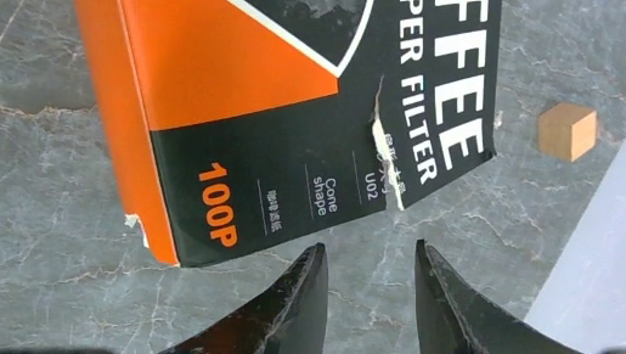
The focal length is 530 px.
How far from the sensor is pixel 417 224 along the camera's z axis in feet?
0.92

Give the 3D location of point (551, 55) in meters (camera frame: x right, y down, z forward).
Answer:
(0.143, -0.073, 0.302)

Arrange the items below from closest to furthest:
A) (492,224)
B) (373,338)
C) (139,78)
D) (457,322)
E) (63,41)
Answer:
(457,322), (139,78), (63,41), (373,338), (492,224)

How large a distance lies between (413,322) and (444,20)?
192 millimetres

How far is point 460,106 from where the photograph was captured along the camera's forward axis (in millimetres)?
191

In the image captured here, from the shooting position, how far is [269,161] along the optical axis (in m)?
0.15

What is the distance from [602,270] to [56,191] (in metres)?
0.38

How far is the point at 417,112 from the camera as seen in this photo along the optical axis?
0.18 m

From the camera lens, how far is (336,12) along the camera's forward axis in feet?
0.49

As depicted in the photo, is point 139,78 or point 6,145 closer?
point 139,78

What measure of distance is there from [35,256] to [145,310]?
0.05m

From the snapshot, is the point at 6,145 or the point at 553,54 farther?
the point at 553,54

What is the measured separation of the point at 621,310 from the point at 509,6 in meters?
0.25

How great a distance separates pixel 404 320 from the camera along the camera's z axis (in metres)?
0.30

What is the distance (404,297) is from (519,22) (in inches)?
6.51

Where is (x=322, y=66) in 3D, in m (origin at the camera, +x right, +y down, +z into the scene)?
(0.003, -0.032, 0.152)

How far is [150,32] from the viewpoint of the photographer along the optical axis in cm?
12.7

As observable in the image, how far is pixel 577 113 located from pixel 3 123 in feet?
0.94

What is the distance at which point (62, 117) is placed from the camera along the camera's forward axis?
17.6 cm

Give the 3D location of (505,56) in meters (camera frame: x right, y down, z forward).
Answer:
(0.106, -0.066, 0.279)

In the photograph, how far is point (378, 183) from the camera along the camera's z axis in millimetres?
173

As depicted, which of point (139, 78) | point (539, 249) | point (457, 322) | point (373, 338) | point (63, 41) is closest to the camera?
point (457, 322)

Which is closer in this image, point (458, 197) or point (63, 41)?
point (63, 41)
